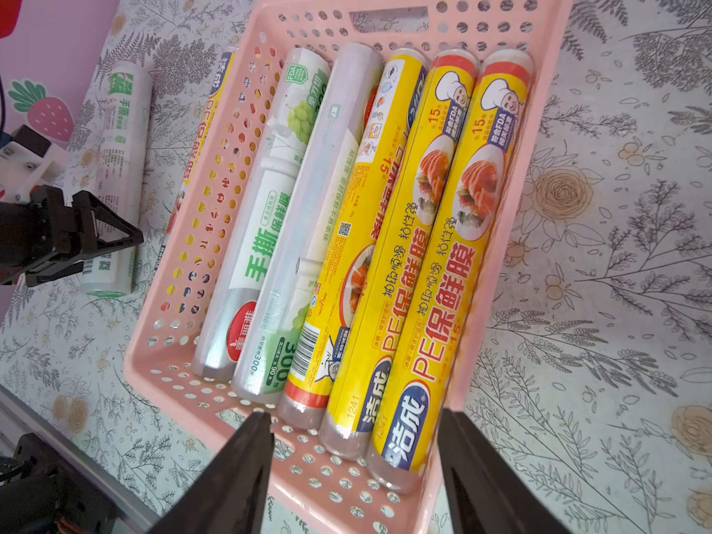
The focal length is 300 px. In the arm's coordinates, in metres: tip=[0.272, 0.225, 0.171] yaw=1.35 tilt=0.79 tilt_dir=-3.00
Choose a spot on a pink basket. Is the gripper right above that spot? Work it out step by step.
Pink basket: at (329, 490)
Going straight down, the gripper lands at: (414, 389)
Gap right in the picture ≈ -0.053 m
Gap up in the picture ≈ -0.056 m
Picture right, in the arm's axes = (cos(yaw), sin(yaw)) = (cos(1.35), sin(1.35)) = (0.219, 0.976)
Picture up, in the arm's axes = (-sin(yaw), cos(yaw)) = (-0.976, 0.219)
Move = gap right × picture right + gap up × picture up = -0.053 × (0.219, 0.976) + (-0.056) × (-0.976, 0.219) = (0.043, -0.064) m
Goal = tip + move = (0.272, 0.225) + (0.043, -0.064) = (0.315, 0.161) m
Distance to move = √(0.043² + (-0.064)²) = 0.077 m
Lined up (within 0.02 m)? 0.077 ≥ 0.02, so no
